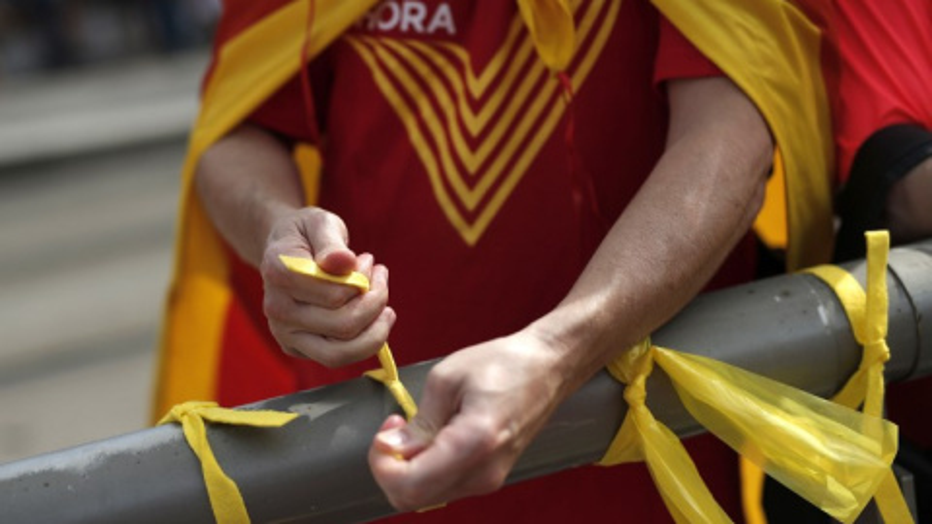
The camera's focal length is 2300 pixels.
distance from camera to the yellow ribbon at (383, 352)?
144 cm
